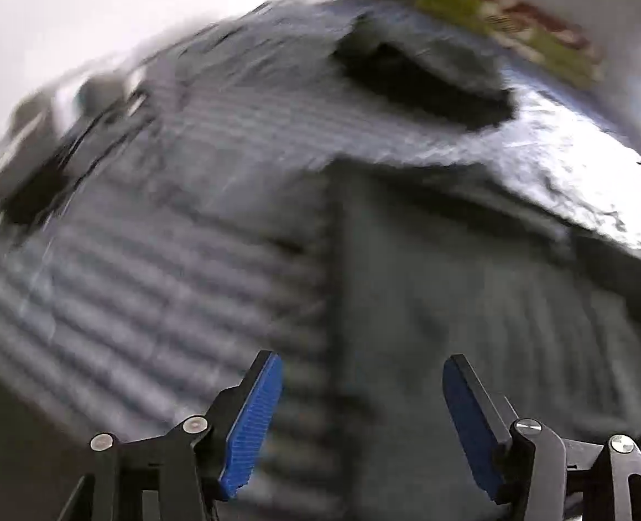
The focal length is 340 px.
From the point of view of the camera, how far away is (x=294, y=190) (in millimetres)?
284

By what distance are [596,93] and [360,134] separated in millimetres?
1573

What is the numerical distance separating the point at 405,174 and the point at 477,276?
10.9cm

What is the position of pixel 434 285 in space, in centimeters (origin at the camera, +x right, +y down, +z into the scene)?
(7.5, 1.6, 21.6)

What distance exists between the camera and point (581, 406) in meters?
0.16

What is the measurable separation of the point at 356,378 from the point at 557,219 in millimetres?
265

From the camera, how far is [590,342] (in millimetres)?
199

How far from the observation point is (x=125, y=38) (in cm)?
34.3

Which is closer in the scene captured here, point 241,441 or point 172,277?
point 241,441

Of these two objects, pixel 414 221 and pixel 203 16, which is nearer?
pixel 414 221

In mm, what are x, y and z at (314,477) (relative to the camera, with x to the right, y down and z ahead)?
(-7, 115, 156)

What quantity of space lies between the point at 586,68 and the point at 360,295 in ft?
5.64

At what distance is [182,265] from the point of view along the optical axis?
0.22m

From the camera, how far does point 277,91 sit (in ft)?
1.27

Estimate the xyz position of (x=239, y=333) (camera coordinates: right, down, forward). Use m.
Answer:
(-0.051, 0.044, 0.202)

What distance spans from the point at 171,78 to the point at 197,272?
0.32m

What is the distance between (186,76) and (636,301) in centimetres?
60.8

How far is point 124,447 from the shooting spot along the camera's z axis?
69 mm

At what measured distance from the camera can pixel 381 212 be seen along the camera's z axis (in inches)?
9.90

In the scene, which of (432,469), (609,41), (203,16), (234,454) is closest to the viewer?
(234,454)

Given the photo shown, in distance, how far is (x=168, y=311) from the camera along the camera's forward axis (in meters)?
0.20

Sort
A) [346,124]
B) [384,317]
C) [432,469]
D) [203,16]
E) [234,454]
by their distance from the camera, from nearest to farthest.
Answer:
[234,454], [432,469], [384,317], [346,124], [203,16]

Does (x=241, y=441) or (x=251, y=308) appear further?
(x=251, y=308)
